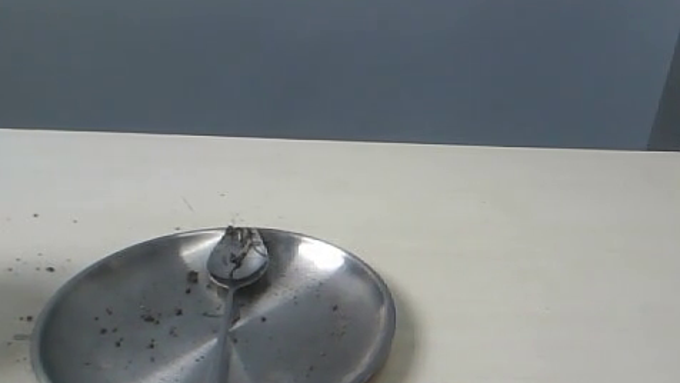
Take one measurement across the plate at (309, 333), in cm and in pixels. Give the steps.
True size ≈ 19.7 cm
Edges: (33, 365), (394, 305)
Size in pixels = √((394 - 33)² + (365 - 305)²) = 366 px
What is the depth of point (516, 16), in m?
0.937
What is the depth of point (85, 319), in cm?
41.4
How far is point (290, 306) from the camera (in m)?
0.447
